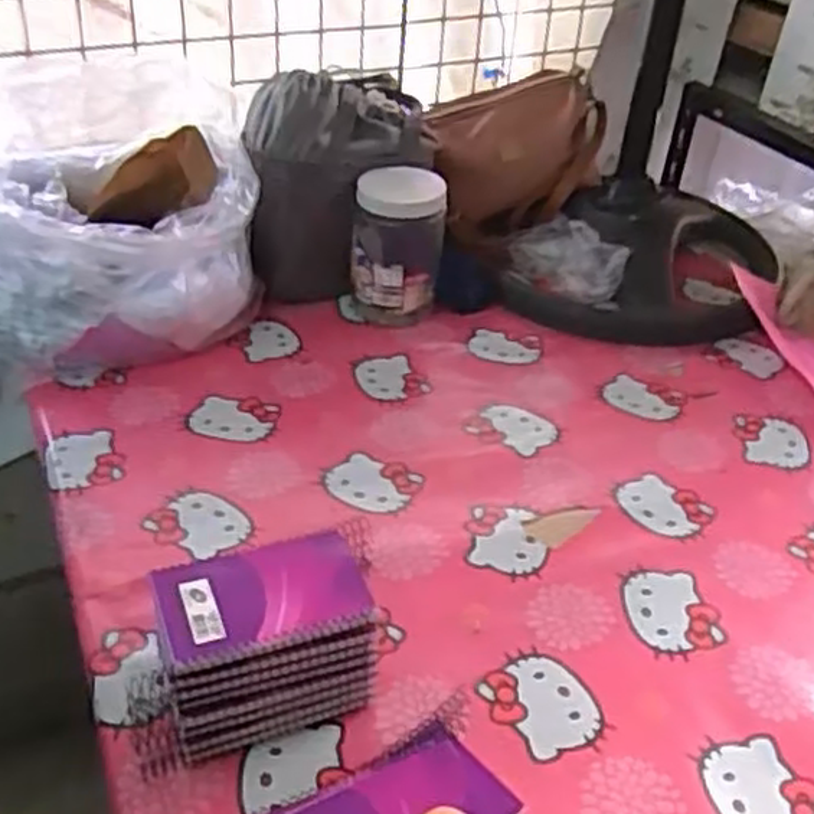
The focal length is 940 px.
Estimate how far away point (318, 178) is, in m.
1.035
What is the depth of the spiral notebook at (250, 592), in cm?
61.9
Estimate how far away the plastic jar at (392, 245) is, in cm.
107.6
